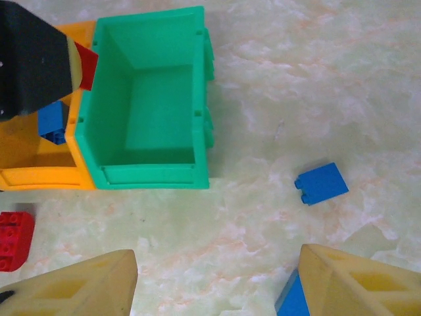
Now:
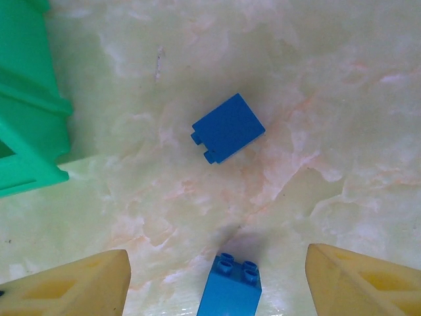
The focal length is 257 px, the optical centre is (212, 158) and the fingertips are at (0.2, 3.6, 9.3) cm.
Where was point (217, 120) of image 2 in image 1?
[316, 176]
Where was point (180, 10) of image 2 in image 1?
[300, 100]
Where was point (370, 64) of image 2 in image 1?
out of view
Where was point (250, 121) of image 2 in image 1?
[339, 182]
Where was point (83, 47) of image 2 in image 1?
[229, 107]
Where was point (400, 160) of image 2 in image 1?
out of view
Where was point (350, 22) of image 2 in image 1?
[417, 135]
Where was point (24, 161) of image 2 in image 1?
[196, 169]
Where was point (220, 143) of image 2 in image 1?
[316, 191]
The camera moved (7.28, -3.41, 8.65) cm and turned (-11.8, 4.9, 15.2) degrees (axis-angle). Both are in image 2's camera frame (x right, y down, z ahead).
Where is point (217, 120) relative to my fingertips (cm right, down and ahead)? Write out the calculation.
In image 1: (316, 176)
Lens distortion: small
Without the rotation = (316, 176) rotated by (11.8, -4.9, -15.2) degrees = (287, 99)
Shift in x = 287 - 217 = 70 px
Pixels from centre = 287 - 212 = 75 px
Depth = (focal length · move right - pixels from centre · move ahead) / shift = (257 · 7.28 - 75 · 8.65) / 70 = (1870.96 - 648.75) / 70 = 1222.21 / 70 = 17.5 cm
Right of the camera = (x - centre x) · depth / focal length = (217 - 212) · 17.5 / 257 = 0.3 cm
Down from the camera = (y - centre y) · depth / focal length = (120 - 158) · 17.5 / 257 = -2.6 cm
From the fingertips = (right, down, depth) - fingertips = (0.3, -2.6, 17.5) - (0.2, 3.6, 9.3) = (0.1, -6.2, 8.2) cm
Is that point where the fingertips would close? no
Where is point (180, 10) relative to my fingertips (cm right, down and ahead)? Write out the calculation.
In image 1: (300, 100)
Lens distortion: small
Without the rotation = (300, 100) rotated by (11.8, -4.9, -15.2) degrees = (256, 23)
Shift in x = 256 - 180 = 76 px
Pixels from centre = 256 - 212 = 44 px
Depth = (focal length · move right - pixels from centre · move ahead) / shift = (257 · 7.28 - 44 · 8.65) / 76 = (1870.96 - 380.6) / 76 = 1490.36 / 76 = 19.6 cm
Right of the camera = (x - centre x) · depth / focal length = (180 - 212) · 19.6 / 257 = -2.4 cm
Down from the camera = (y - centre y) · depth / focal length = (10 - 158) · 19.6 / 257 = -11.3 cm
From the fingertips = (right, down, depth) - fingertips = (-2.4, -11.3, 19.6) - (0.2, 3.6, 9.3) = (-2.6, -14.9, 10.3) cm
Is that point where the fingertips would close? no
